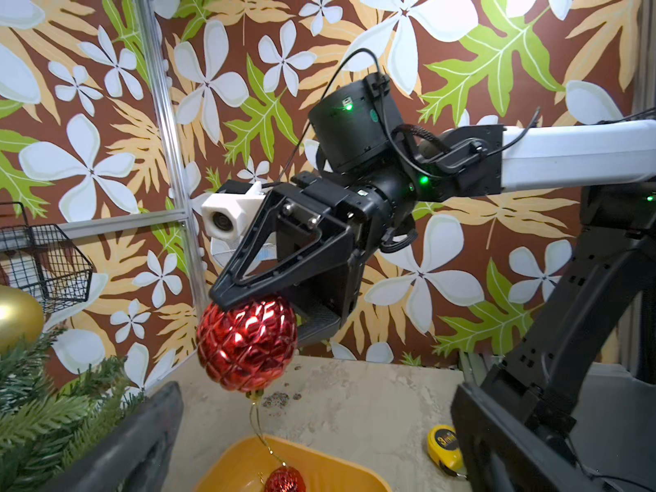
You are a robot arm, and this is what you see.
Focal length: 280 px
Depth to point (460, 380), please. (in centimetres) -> 57.6
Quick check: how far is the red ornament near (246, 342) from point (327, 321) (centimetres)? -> 7.6
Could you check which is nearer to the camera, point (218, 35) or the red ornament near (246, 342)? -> red ornament near (246, 342)
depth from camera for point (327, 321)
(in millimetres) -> 198
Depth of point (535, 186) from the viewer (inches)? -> 10.3
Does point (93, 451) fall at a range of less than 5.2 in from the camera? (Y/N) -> Y
